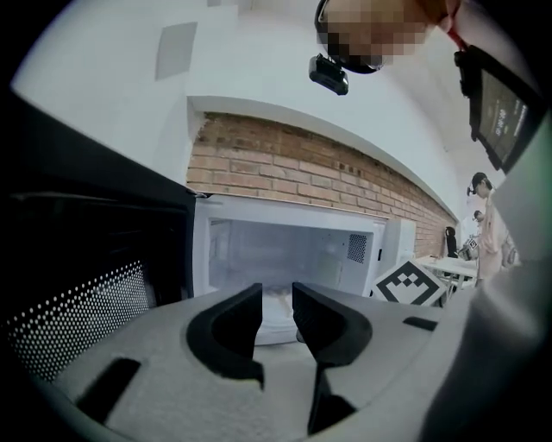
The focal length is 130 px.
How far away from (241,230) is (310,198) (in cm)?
34.8

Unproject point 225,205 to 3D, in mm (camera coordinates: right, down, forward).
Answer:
(-63, -17, 154)

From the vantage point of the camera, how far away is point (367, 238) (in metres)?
0.223

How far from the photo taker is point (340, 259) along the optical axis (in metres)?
0.294

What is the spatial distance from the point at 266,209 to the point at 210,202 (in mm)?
70

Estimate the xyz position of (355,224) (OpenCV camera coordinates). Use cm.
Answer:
(13.1, 0.7, 19.7)

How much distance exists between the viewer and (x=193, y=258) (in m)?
0.143

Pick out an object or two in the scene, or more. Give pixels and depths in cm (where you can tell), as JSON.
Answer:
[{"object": "dark door", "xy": [77, 284]}, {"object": "plate", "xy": [274, 312], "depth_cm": 22.7}]

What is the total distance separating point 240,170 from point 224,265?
0.371 metres

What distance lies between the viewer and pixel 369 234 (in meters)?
0.219

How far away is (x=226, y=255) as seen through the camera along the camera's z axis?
391 millimetres

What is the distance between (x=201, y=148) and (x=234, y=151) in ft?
0.472

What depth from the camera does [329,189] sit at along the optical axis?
0.612 meters

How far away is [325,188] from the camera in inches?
23.85

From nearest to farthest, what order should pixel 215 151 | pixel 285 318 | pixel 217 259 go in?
pixel 285 318 < pixel 217 259 < pixel 215 151

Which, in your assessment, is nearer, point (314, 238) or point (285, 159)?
point (314, 238)

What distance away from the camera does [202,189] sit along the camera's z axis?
471mm

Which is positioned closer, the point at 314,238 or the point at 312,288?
the point at 312,288
